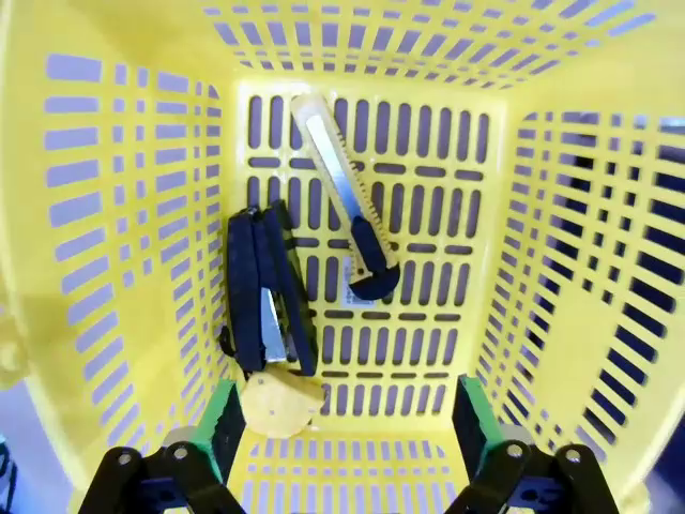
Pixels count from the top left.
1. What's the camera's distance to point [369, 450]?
301 millimeters.
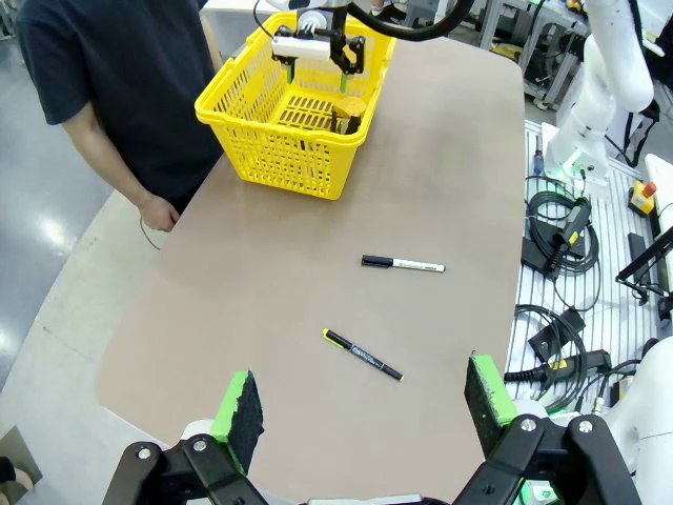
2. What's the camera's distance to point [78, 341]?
1395 millimeters.
